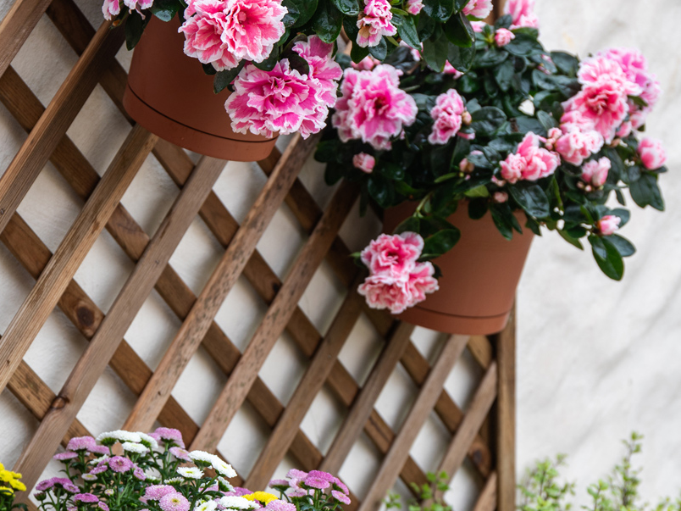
Relative to the camera, point (607, 132) sits at a depth of 1.47 metres.
The depth of the ruffled pink flower seen at (233, 20) is 1.15 metres.
The segment joining the terracotta plant pot seen at (184, 99) and the ruffled pink flower seen at (233, 20) has a length of 0.14 metres.
Looking at point (74, 301) and point (365, 497), what sits nearer the lens is point (74, 301).
In this image, the depth of the terracotta plant pot seen at (184, 99) is roughly 1.28 metres.
The range from the camera to point (121, 478) is 1.26 metres.
The Euclidean distance from point (365, 497) to point (74, 301) measures 0.43 metres.
